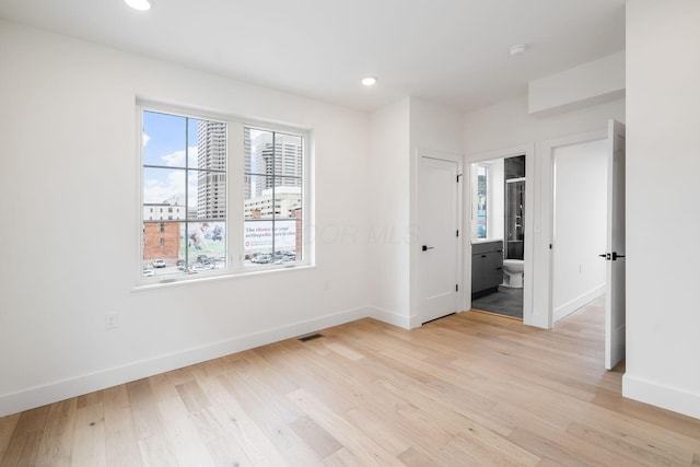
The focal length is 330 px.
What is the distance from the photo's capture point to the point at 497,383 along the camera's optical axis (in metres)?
2.56

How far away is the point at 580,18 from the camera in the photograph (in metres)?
2.35

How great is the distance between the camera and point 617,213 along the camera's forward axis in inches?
107

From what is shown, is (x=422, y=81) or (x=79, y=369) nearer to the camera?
(x=79, y=369)

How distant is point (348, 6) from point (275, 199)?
6.69 feet

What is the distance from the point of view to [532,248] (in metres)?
3.86

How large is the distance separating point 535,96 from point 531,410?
2.96 metres

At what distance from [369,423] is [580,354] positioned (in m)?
2.25

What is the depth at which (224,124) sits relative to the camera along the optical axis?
332 centimetres

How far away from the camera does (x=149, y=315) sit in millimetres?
2773

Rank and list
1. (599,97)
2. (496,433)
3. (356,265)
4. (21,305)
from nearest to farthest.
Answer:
(496,433), (21,305), (599,97), (356,265)

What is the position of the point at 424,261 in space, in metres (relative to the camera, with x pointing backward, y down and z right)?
(-4.07, 0.35, 0.92)

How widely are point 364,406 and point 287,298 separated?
5.42ft

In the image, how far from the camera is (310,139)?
391cm

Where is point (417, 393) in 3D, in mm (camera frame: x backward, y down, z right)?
(-2432, 1170, 493)

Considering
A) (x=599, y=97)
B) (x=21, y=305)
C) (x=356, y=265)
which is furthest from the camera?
(x=356, y=265)

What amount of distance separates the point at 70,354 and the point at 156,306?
2.05 feet

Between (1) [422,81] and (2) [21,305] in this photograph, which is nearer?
(2) [21,305]

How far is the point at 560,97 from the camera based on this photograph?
3262mm

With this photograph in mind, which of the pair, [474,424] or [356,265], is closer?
[474,424]

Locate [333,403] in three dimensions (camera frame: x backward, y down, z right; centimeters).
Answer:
(-232, 119, -12)

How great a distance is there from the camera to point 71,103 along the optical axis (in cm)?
246

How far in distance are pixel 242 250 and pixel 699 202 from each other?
3.54 meters
